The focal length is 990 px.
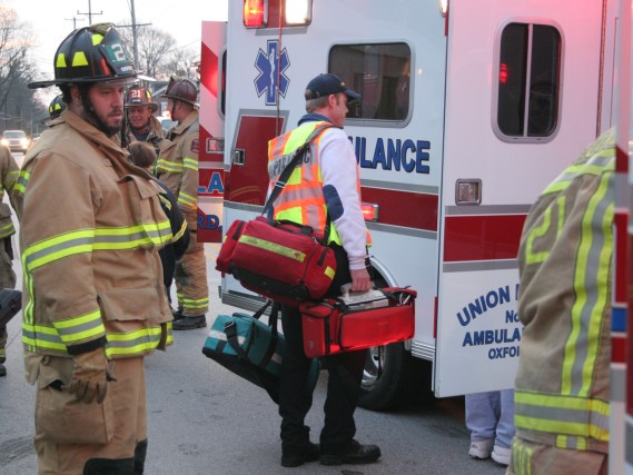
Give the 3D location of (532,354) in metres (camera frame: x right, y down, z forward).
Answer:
(0.49, 0.26, 2.22)

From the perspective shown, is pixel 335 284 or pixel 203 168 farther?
pixel 203 168

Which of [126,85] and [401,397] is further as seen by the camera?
[401,397]

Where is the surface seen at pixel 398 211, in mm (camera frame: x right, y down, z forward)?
(453, -141, 5420)

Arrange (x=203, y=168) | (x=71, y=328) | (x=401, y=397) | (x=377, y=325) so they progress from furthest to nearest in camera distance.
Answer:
(x=203, y=168), (x=401, y=397), (x=377, y=325), (x=71, y=328)

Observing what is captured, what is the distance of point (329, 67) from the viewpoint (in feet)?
19.5

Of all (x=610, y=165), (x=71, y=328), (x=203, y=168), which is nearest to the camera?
(x=610, y=165)

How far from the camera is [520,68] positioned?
16.6 ft

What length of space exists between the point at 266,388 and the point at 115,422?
6.76 ft

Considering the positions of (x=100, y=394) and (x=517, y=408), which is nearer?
(x=517, y=408)

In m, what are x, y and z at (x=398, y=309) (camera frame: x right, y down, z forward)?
(0.41, 0.36, 4.91)

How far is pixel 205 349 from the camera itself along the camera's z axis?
5.19m

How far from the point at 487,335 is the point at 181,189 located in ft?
13.6

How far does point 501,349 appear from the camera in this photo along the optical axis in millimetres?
4996

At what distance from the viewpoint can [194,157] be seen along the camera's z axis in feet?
27.3

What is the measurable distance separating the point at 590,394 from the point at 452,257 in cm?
269

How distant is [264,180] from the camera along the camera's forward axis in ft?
21.3

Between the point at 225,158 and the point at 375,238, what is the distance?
5.48 ft

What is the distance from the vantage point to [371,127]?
5.66m

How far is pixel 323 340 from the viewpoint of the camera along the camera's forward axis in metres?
4.73

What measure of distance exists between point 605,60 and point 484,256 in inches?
52.9

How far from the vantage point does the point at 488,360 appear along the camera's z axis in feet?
16.2

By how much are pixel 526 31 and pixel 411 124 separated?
0.78 meters
